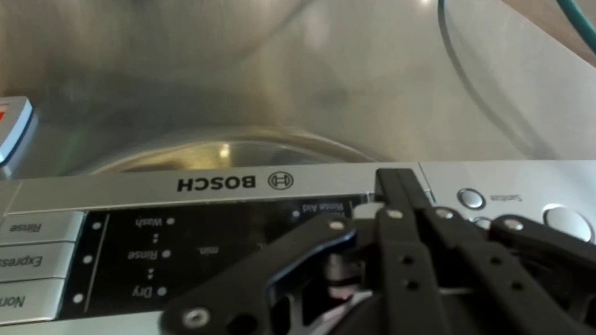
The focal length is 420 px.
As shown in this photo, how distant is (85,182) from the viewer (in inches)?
7.38

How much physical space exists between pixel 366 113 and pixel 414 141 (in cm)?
3.9

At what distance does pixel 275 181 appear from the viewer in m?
0.193

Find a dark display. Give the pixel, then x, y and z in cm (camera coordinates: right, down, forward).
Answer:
(212, 252), at (-3.4, 3.4, 16.8)

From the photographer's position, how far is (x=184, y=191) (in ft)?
0.610

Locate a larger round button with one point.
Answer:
(568, 223)

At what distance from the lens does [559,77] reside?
0.326 metres

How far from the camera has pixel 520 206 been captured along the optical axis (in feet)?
0.631

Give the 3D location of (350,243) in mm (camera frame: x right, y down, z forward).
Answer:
(15, 22, 121)

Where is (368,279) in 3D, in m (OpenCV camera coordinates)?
(0.019, 0.031, 0.114)

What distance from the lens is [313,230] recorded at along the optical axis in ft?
0.388

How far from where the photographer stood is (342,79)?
1.011 feet

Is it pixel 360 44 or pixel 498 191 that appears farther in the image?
pixel 360 44

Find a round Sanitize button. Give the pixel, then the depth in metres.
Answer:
[471,198], 0.193 metres

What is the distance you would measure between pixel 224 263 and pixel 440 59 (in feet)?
0.862

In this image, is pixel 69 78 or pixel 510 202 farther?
pixel 69 78

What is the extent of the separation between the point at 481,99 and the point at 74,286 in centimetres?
27.0

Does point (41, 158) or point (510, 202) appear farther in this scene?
point (41, 158)

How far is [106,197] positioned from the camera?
182 millimetres

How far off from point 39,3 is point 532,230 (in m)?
0.436
